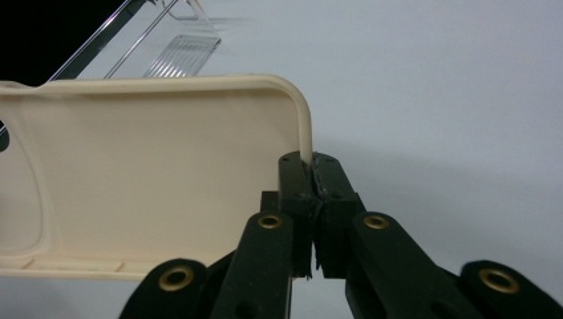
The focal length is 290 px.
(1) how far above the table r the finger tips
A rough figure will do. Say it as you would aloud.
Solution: Nine centimetres
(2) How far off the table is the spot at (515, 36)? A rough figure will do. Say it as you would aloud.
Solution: Zero centimetres
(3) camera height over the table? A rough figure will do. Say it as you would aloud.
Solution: Nineteen centimetres
